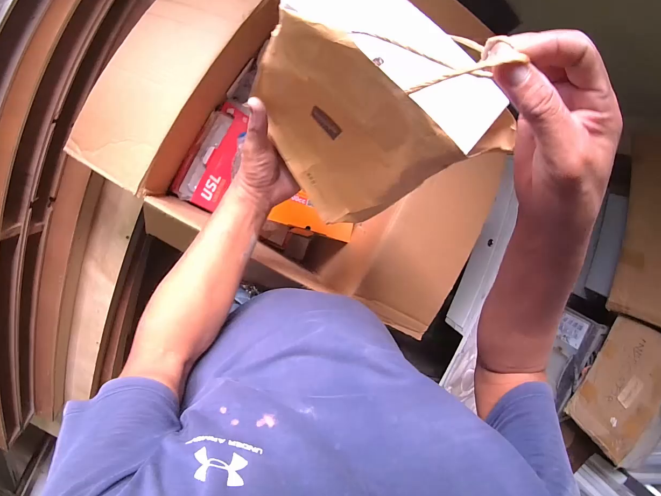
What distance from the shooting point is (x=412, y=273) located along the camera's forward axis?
1.943ft

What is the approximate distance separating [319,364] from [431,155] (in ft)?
0.729

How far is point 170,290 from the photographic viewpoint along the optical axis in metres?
0.336

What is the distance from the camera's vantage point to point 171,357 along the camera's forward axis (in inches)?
12.38

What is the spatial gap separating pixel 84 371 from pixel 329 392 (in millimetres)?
833

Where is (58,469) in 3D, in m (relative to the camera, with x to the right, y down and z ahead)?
(-0.200, 0.174, 0.144)

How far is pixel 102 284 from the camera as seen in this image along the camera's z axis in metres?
0.697

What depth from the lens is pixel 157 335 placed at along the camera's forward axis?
1.030 feet

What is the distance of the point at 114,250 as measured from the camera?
69.1cm

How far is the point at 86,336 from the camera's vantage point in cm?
69.5

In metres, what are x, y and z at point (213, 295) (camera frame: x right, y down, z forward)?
(-0.135, 0.056, 0.362)

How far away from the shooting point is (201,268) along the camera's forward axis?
352 millimetres

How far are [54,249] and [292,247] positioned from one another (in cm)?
58.2

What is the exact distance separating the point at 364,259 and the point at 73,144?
1.817 feet

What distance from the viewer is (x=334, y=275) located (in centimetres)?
64.2

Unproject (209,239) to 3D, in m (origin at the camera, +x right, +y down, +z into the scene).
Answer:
(-0.140, -0.010, 0.367)
